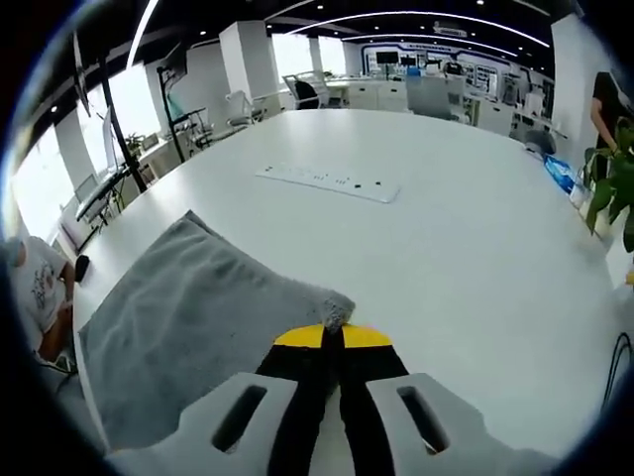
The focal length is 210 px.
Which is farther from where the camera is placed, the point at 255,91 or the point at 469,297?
the point at 255,91

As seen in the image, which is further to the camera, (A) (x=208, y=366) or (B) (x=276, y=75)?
(B) (x=276, y=75)

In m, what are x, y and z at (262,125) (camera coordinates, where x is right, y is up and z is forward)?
(-0.284, 0.453, 0.786)

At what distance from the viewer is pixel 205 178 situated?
0.447 meters

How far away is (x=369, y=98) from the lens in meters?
2.172

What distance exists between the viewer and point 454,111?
5.312 ft

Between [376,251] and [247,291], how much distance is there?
0.143 metres

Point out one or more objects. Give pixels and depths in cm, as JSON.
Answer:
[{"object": "white desk", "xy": [466, 228], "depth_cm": 22.3}, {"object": "grey terry-cloth towel", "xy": [188, 317], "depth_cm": 17.4}]

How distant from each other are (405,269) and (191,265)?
0.851ft

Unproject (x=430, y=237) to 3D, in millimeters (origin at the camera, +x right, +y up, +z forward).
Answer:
(119, -8, 222)

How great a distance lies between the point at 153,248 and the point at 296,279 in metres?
0.276

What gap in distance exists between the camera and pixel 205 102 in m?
3.292

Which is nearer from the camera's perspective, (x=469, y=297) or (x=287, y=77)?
(x=469, y=297)

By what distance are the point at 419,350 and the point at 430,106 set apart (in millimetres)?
2255

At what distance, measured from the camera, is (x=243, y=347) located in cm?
15.1

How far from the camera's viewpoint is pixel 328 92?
2224mm

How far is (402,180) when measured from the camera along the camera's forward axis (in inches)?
12.40

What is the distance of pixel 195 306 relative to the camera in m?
0.184
